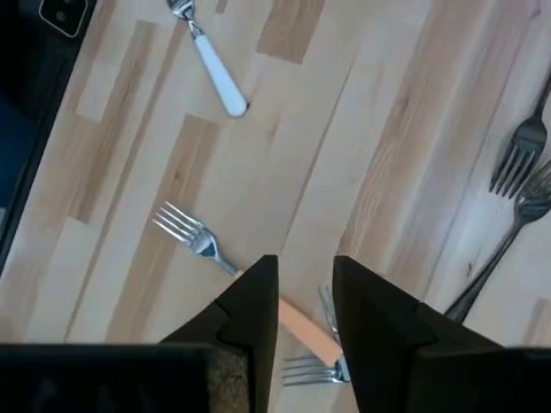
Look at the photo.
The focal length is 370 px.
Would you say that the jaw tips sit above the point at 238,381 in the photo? Yes.
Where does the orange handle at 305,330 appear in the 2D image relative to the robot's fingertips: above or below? In the 2D image, the orange handle at 305,330 is below the robot's fingertips.
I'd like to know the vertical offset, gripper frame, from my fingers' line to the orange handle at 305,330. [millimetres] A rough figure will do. Roughly 147 millimeters down.
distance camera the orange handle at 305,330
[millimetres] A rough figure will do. The camera is 307 millimeters from the orange handle at 305,330.
